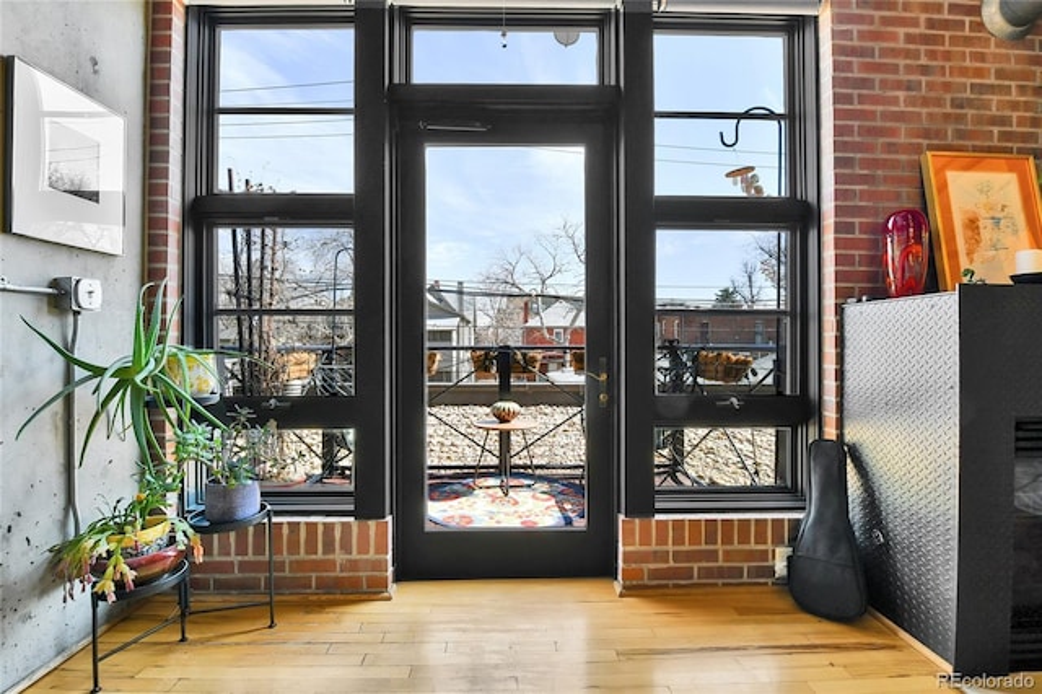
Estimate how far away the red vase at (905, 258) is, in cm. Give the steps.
Edge pixels: (905, 209), (905, 296)
True span ≈ 34.1 cm
Span in pixels = 296 - 209 = 87 px
Focal length ≈ 530 px
Depth = focal length · true span / span in pixels = 530 · 34.1 / 87 = 207.7 cm
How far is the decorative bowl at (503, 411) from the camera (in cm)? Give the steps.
Edge pixels: (490, 412), (520, 412)
True span ≈ 14.2 cm
Span in pixels = 520 - 490 = 30 px
Depth = focal length · true span / span in pixels = 530 · 14.2 / 30 = 250.9 cm
